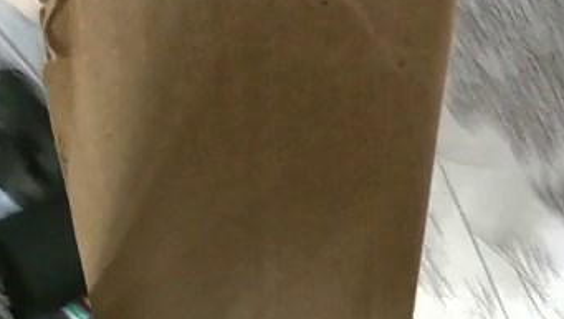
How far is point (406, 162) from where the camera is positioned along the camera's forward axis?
94mm

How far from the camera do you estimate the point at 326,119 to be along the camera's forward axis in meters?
0.092

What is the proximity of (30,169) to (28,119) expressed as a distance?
0.027 metres

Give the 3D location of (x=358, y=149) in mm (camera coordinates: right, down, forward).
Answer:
(10, -1, 94)

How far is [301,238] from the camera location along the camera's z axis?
100mm

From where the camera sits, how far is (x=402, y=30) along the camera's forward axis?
0.087 m

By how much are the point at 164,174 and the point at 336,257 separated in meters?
0.027

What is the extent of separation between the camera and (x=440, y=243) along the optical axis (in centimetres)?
26.3

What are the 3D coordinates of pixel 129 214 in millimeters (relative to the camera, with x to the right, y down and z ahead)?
(-22, 8, 100)

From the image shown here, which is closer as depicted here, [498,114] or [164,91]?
[164,91]

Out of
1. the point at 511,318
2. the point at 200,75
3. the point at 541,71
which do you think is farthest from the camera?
the point at 511,318

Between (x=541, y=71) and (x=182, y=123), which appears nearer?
(x=182, y=123)

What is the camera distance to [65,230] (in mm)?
338

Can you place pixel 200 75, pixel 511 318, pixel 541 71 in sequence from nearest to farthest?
pixel 200 75 → pixel 541 71 → pixel 511 318

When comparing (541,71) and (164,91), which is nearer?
(164,91)

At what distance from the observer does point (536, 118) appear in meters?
0.228

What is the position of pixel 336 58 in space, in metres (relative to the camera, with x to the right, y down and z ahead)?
(0.007, -0.012, 0.089)

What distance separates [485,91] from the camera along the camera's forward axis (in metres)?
0.236

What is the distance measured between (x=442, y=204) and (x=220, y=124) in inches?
6.99

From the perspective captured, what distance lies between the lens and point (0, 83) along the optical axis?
385mm

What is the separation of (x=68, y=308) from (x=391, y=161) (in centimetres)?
28.1

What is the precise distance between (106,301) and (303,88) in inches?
1.80

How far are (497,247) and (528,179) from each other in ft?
0.093
